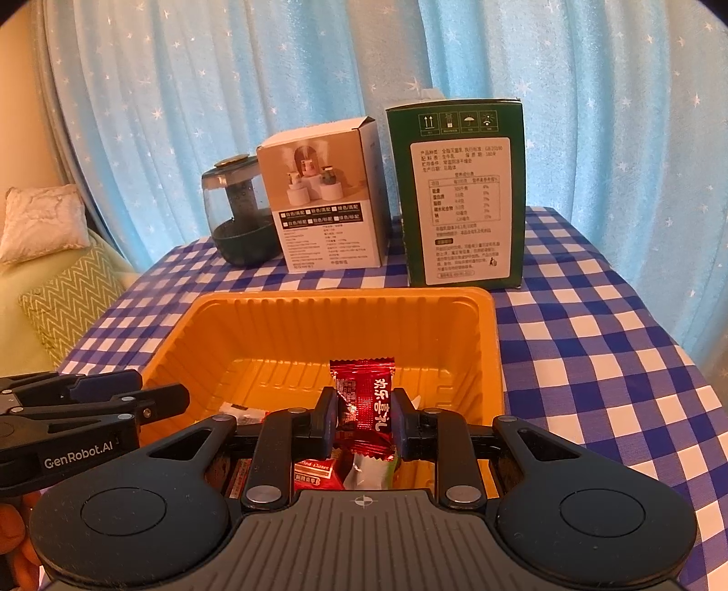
> What is the distance between the camera and the green carton at [463, 194]? No need to be exact. Use a full sentence.
From where the picture was taken, the green carton at [463, 194] is about 12 inches away.
> For this photo, is the red candy at [365, 399] or the spot at [637, 172] closer to the camera? Use a full sentence.
The red candy at [365, 399] and the spot at [637, 172] differ in depth, and the closer of them is the red candy at [365, 399].
> What is the distance between the camera and the spot at [277, 285]? No need to be exact. Use a full sentence.
Seen from the camera, the spot at [277, 285] lies at a depth of 18 inches.
> Which of the two, the spot at [578, 168] or the spot at [138, 331], is further from the camera? Use a full sentence.
Between the spot at [578, 168] and the spot at [138, 331], the greater distance from the camera belongs to the spot at [578, 168].
> Is the spot at [299, 183] farther from the camera than the spot at [586, 125], or is it the other way around? Use a full sentence.
Of the spot at [299, 183] and the spot at [586, 125], the more remote from the camera is the spot at [586, 125].
> Can you tell how far the spot at [331, 241] is from the camera? No need to be exact. Use a full sentence.
From the lens, the spot at [331, 241] is about 17 inches away.
> how far the spot at [331, 241] from the red candy at [365, 399]
No need to be exact. Use a full sentence.
The distance from the spot at [331, 241] to the red candy at [365, 399] is 13 inches.
